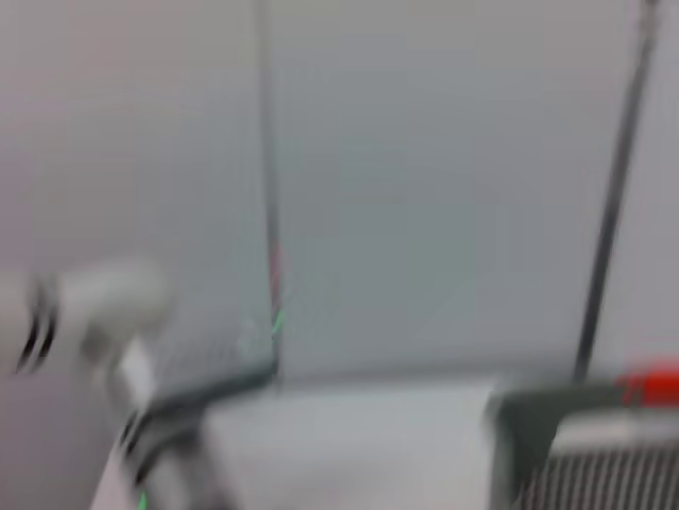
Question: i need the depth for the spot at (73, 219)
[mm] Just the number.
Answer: 695

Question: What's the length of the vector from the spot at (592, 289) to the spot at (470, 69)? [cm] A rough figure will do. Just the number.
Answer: 31

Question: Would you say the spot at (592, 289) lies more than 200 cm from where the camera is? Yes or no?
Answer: no

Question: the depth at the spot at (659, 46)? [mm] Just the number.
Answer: 660

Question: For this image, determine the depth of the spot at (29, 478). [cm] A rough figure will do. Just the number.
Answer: 83

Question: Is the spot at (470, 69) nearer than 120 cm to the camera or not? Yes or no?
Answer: yes

